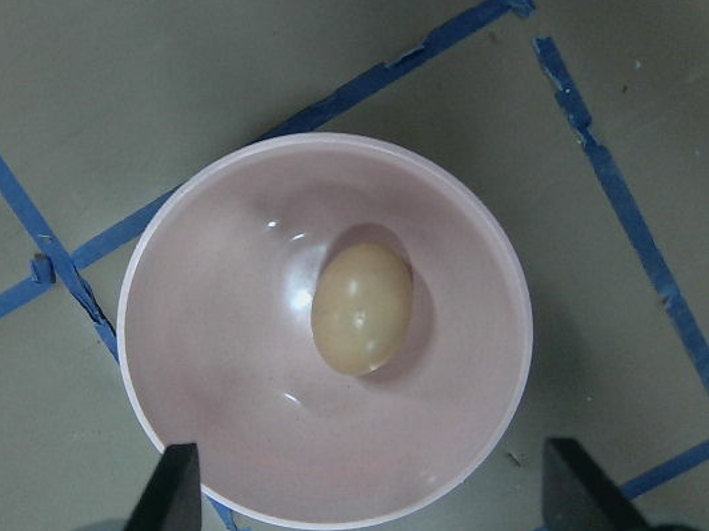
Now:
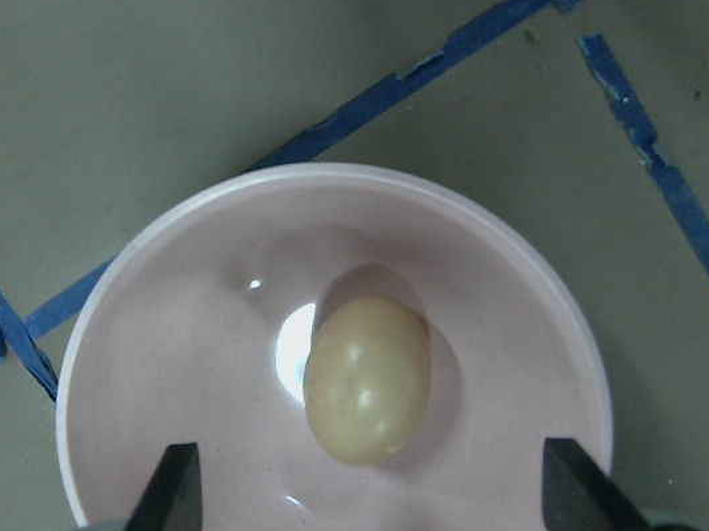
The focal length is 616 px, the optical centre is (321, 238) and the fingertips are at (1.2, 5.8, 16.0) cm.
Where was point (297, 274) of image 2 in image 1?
[307, 222]
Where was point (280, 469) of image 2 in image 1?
[285, 376]
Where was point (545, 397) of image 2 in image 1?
[490, 325]
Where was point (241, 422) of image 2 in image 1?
[257, 339]
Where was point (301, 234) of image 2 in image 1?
[310, 190]
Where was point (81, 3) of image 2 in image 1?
out of view
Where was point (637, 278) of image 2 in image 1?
[571, 235]
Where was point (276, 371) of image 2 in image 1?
[288, 299]
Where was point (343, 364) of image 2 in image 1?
[343, 296]
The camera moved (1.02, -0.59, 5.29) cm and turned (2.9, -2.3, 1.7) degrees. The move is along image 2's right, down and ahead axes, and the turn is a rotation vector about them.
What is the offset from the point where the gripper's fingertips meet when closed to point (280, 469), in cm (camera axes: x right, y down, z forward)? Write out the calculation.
In image 1: (285, 376)
Lens distortion: small
Without the rotation = (285, 376) rotated by (-2.9, 2.3, -1.7) degrees = (314, 410)
Parallax in y = 410 - 469 = -59 px
Pixels from centre = 410 - 238 = 172 px
Depth = (focal length * move down - pixels from centre * move ahead) / parallax = (616 * (-0.59) - 172 * 5.29) / (-59) = (-363.44 - 909.88) / (-59) = -1273.32 / (-59) = 21.6 cm
Right of the camera = (x - centre x) * depth / focal length = (280 - 321) * 21.6 / 616 = -1.4 cm
Down from the camera = (y - centre y) * depth / focal length = (469 - 238) * 21.6 / 616 = 8.1 cm
From the fingertips = (right, down, depth) - fingertips = (-1.4, 8.1, 21.6) - (1.2, 5.8, 16.0) = (-2.6, 2.3, 5.6) cm
Would the fingertips close on that exact spot? no
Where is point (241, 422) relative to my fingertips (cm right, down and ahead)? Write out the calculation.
In image 1: (257, 339)
Lens distortion: small
Without the rotation = (257, 339) rotated by (-2.9, 2.3, -1.7) degrees = (285, 372)
Parallax in y = 372 - 422 = -50 px
Pixels from centre = 372 - 238 = 134 px
Depth = (focal length * move down - pixels from centre * move ahead) / parallax = (616 * (-0.59) - 134 * 5.29) / (-50) = (-363.44 - 708.86) / (-50) = -1072.3 / (-50) = 21.4 cm
Right of the camera = (x - centre x) * depth / focal length = (241 - 321) * 21.4 / 616 = -2.8 cm
Down from the camera = (y - centre y) * depth / focal length = (422 - 238) * 21.4 / 616 = 6.4 cm
From the fingertips = (right, down, depth) - fingertips = (-2.8, 6.4, 21.4) - (1.2, 5.8, 16.0) = (-4.0, 0.6, 5.4) cm
Would the fingertips close on that exact spot? no
